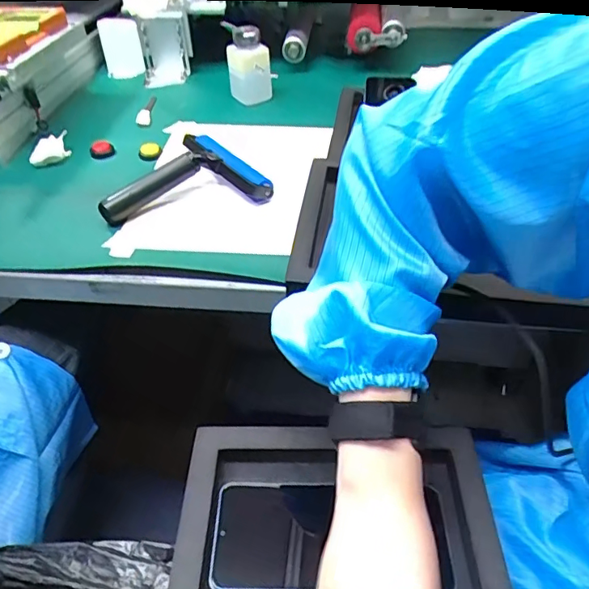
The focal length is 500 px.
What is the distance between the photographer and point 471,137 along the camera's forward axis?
0.273 m

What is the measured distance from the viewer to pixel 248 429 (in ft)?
1.346

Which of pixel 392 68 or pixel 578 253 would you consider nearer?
pixel 578 253

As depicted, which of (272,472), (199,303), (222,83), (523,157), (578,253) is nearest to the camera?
(523,157)

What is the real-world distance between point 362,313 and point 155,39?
859 mm

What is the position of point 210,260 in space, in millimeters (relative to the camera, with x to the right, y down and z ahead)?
(-86, -35, 519)

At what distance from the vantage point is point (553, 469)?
44.2cm

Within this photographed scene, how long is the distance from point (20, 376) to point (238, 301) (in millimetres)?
280

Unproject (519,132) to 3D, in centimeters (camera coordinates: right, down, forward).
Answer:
(11.3, -8.1, 25.3)

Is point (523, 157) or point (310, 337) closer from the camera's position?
point (523, 157)

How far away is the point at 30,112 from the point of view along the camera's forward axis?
75.3cm

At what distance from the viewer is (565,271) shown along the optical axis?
1.056ft

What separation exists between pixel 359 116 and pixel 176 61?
0.749m

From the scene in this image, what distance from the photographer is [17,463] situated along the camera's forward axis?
554mm

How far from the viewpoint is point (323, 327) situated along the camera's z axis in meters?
0.296

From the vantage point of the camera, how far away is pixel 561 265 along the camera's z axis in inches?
12.55

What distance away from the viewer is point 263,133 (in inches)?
31.22

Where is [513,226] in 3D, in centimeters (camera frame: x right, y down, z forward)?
(12.3, -3.8, 28.3)

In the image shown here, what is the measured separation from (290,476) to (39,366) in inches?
14.46

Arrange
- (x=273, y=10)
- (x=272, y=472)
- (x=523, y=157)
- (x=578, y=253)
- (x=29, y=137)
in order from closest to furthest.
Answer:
(x=523, y=157), (x=578, y=253), (x=272, y=472), (x=29, y=137), (x=273, y=10)

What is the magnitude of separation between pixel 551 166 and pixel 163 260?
384 millimetres

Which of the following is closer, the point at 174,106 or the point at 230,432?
the point at 230,432

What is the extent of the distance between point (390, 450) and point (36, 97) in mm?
747
